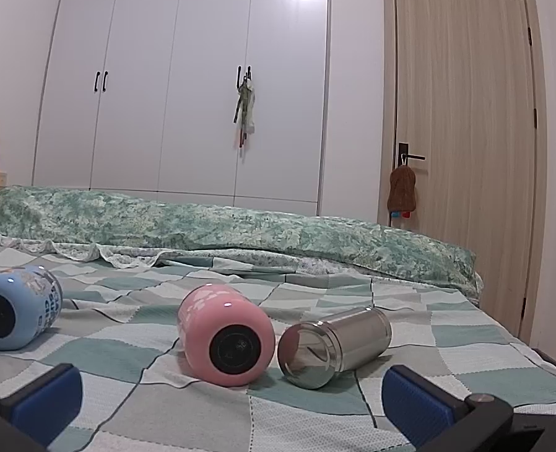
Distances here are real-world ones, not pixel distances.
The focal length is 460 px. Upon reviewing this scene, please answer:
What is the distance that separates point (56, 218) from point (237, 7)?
5.535 feet

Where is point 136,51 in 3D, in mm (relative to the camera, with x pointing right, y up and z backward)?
(-798, 1028, -2461)

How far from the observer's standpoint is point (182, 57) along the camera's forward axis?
95.31 inches

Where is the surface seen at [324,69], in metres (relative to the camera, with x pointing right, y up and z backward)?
(0.256, 0.822, -2.327)

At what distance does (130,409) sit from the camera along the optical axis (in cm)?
30.1

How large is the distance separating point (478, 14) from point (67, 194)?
2293 mm

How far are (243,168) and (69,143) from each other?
3.541 feet

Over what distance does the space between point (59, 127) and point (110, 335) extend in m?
2.429

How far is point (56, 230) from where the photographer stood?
1251 mm

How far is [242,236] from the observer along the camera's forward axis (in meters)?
1.165

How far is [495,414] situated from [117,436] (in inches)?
9.65

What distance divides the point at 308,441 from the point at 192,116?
2.304m

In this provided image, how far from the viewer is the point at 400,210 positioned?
2240 millimetres

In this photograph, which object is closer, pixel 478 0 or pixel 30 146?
pixel 478 0

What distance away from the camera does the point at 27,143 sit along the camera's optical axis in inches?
96.48

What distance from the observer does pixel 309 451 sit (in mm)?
261

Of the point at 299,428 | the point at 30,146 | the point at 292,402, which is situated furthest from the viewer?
the point at 30,146

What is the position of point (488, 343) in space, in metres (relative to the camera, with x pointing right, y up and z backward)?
(0.263, -0.139, -0.514)

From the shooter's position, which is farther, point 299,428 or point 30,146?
point 30,146

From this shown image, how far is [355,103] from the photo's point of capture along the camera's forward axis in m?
2.307

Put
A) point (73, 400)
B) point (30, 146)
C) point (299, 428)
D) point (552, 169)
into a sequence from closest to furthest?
point (73, 400), point (299, 428), point (552, 169), point (30, 146)

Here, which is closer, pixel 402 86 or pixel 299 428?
pixel 299 428

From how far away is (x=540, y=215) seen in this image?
217.9cm
